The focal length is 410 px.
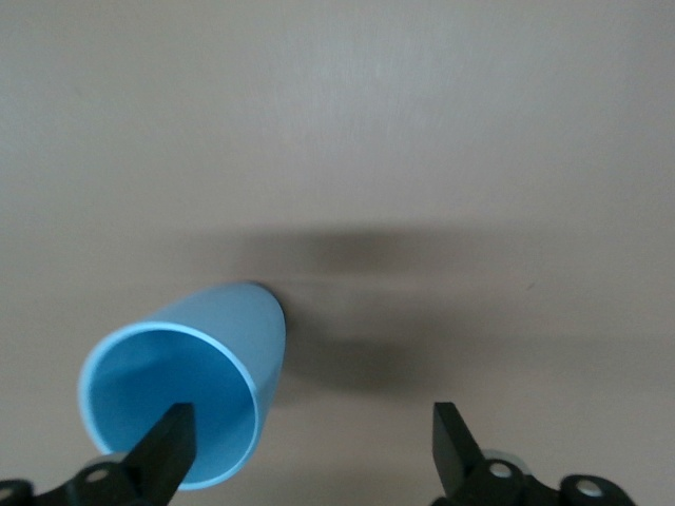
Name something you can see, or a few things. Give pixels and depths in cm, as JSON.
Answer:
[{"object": "small muted-blue tapered cup", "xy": [190, 380], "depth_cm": 23.7}]

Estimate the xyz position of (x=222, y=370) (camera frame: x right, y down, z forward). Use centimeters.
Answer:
(-7.4, 7.0, 25.4)

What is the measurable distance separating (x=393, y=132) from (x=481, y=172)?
56mm

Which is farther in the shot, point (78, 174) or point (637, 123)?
point (78, 174)

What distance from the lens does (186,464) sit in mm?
141

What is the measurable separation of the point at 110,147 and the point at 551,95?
0.258m

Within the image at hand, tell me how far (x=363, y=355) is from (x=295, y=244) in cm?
8.5

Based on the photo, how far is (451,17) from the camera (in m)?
0.217

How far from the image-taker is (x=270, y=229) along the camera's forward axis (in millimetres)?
252

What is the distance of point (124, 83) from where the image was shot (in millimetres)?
237

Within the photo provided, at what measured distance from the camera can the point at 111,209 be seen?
0.840ft

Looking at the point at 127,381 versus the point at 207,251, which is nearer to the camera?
the point at 127,381

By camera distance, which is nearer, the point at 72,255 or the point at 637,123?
the point at 637,123

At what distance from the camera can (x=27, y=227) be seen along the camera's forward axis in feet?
0.862

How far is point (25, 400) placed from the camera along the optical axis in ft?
0.967

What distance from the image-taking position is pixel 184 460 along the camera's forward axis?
0.461 ft

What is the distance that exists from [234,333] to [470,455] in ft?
0.357

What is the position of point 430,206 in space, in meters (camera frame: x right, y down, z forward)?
(0.053, -0.030, 0.242)
